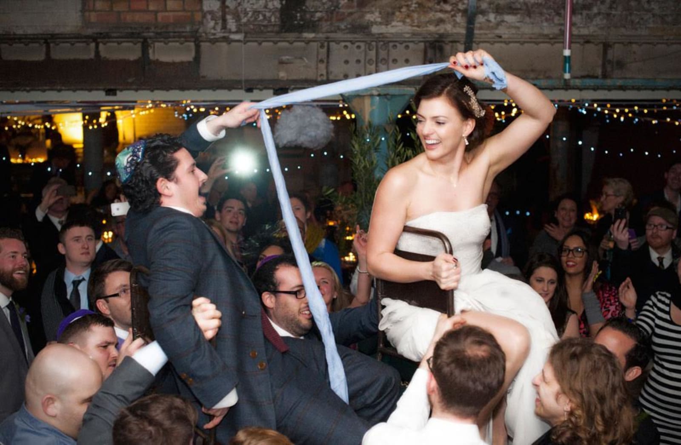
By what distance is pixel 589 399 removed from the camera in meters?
2.71

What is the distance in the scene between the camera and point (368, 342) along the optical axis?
15.6ft

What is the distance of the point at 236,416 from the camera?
3.12 meters

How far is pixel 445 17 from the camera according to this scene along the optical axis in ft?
25.0

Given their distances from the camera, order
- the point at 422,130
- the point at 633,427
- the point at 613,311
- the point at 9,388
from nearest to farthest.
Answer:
the point at 633,427 < the point at 422,130 < the point at 9,388 < the point at 613,311

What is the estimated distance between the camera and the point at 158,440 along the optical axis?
2.52 meters

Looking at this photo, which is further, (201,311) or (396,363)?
(396,363)

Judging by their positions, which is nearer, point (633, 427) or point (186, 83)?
point (633, 427)

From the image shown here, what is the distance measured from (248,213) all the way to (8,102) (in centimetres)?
236

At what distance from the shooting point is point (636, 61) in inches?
298

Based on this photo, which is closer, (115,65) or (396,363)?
(396,363)

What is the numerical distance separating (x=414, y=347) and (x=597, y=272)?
115 inches

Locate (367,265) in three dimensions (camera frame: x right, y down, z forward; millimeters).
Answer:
(114, 178, 3463)

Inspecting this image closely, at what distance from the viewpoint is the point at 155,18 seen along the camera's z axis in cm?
768

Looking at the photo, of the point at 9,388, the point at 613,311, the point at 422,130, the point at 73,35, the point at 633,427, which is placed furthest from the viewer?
the point at 73,35

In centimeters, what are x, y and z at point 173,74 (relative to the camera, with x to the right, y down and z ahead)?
(-155, -137, 768)

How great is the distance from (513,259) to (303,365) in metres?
4.48

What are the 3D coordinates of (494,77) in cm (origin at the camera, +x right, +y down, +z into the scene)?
(60, -57, 323)

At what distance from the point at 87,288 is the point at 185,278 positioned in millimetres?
2485

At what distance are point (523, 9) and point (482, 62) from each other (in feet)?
15.4

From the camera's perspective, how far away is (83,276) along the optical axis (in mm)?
5234

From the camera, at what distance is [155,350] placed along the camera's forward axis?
2.91 meters

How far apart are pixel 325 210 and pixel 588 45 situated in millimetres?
2846
